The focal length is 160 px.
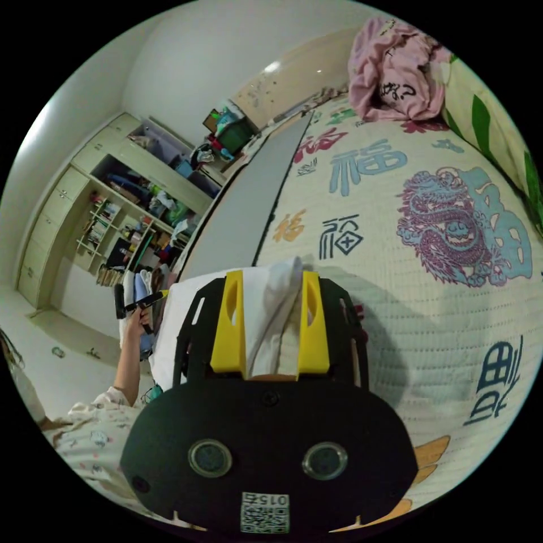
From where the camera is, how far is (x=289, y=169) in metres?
0.619

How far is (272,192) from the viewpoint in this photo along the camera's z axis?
1.902 ft

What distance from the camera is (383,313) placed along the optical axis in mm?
197

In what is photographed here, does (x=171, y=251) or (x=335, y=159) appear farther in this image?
(x=171, y=251)

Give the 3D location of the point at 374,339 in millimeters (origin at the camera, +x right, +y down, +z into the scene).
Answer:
(146, 90, 190)

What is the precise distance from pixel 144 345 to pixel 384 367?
121.9 centimetres

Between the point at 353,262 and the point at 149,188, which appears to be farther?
the point at 149,188

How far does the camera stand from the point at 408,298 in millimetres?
178

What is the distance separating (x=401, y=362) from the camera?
0.150 m

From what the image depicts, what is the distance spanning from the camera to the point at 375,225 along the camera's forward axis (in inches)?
10.15

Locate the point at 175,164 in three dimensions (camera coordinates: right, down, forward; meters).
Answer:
(-2.730, -3.100, 3.319)

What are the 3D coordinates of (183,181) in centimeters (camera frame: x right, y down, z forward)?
(-235.3, -249.5, 339.2)

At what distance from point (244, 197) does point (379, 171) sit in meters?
0.672

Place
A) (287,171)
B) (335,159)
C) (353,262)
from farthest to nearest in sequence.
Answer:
(287,171)
(335,159)
(353,262)

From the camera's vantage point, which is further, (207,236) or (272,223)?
(207,236)

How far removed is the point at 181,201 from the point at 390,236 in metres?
4.499

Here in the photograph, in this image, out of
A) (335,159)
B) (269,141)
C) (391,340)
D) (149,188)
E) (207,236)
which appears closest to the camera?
(391,340)

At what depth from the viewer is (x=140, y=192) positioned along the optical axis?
279.6 cm

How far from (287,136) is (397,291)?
1436mm

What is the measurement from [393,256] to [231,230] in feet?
2.073

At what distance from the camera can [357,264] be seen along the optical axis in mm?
257

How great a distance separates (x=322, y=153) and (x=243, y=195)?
1.574 feet

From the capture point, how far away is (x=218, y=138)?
7.354ft
